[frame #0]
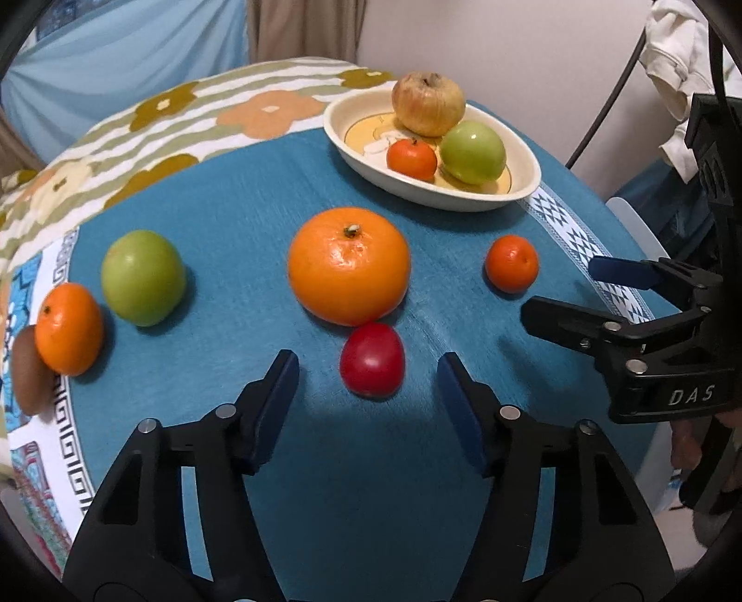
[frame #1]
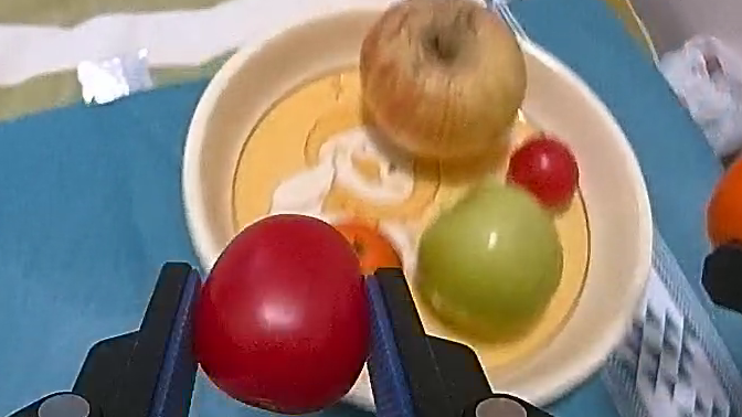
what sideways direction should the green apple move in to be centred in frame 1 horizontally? left
